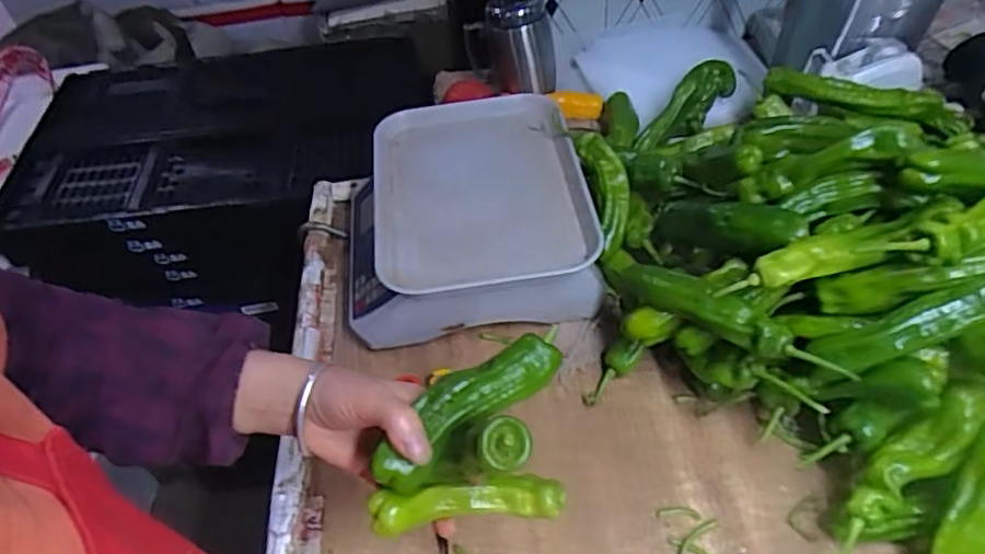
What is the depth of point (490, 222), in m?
0.671
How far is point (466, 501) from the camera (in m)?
0.414
